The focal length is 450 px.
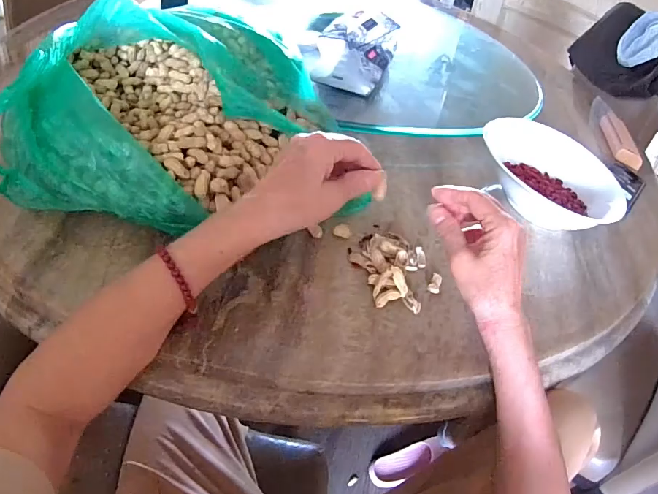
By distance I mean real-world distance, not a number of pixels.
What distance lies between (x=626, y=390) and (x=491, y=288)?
2.085 feet

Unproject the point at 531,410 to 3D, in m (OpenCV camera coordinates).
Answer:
(0.161, 0.127, 0.312)

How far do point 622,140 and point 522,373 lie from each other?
0.616 metres

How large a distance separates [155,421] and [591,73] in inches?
58.91

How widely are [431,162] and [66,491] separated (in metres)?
0.661

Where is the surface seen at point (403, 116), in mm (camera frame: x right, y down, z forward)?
(107, -186, 618)

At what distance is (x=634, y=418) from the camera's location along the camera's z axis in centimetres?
66.7

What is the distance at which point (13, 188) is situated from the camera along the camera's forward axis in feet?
1.139

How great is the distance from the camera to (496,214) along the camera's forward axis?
33.8cm

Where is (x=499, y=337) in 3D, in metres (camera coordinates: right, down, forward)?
(0.135, 0.069, 0.331)

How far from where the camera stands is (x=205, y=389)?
0.328 metres

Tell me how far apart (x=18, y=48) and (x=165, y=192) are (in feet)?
2.225

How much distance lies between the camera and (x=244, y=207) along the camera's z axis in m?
0.323

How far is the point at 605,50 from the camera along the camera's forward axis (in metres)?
1.144

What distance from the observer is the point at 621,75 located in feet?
3.518

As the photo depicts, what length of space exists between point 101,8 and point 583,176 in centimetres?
66.2

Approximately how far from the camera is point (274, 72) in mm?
461

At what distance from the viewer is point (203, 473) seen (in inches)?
18.60
